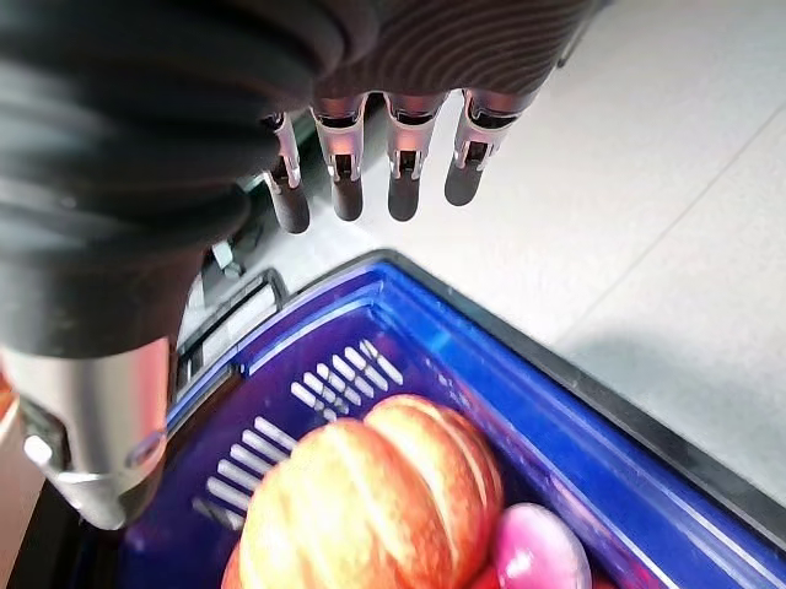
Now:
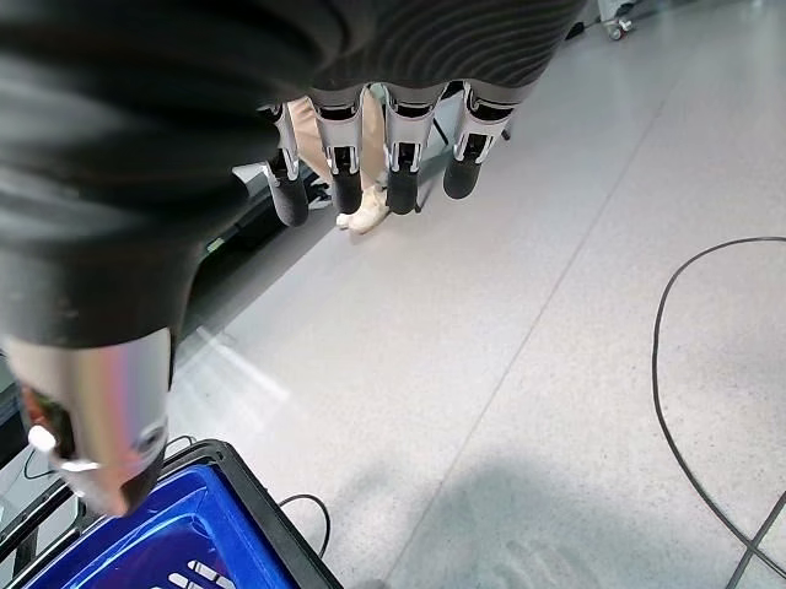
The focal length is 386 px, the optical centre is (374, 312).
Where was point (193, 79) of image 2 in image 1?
on the gripper
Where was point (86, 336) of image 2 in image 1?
on the gripper
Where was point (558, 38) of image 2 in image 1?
on the gripper
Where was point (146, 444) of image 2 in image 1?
on the gripper
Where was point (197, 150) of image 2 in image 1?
on the gripper
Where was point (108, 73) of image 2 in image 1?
on the gripper
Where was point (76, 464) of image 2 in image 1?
on the gripper
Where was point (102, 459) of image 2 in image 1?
on the gripper
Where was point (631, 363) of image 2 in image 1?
out of view
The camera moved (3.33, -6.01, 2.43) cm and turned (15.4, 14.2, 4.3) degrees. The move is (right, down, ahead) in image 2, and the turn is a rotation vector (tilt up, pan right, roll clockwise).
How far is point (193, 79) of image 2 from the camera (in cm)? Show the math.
Match in image 1: it moves with the camera, so can't triangulate
Depth ≈ 4.6 cm
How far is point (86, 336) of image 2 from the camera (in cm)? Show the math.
Match in image 1: it moves with the camera, so can't triangulate
Depth ≈ 5.5 cm
